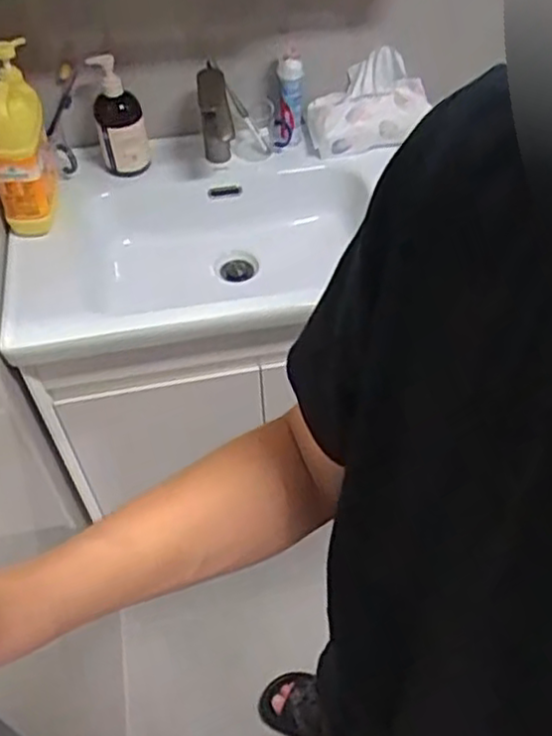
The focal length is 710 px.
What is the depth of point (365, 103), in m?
1.182
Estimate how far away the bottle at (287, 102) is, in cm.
119.5
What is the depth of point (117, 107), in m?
1.088
